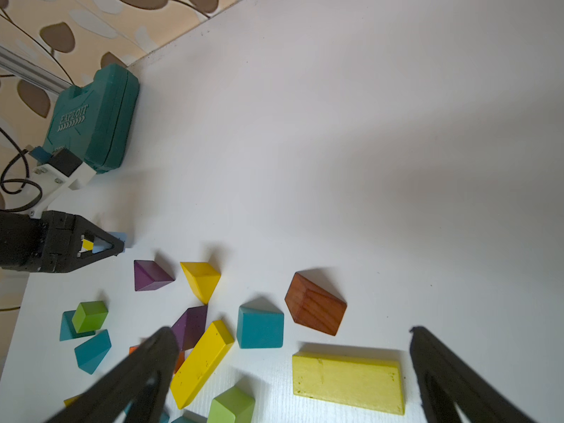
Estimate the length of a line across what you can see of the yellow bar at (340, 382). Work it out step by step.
True size ≈ 8.7 cm
Opposite edges: (292, 378), (402, 388)
Size in pixels = √((402 - 292)² + (388 - 378)²) = 110 px
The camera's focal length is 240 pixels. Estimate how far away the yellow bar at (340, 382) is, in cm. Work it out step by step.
Distance = focal length · true size / size in pixels = 240 · 8.7 / 110 = 19.0 cm
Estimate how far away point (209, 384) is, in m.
0.262
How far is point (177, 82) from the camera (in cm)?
42.8
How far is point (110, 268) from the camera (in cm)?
39.3
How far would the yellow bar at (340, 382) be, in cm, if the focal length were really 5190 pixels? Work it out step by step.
Distance = focal length · true size / size in pixels = 5190 · 8.7 / 110 = 410.5 cm
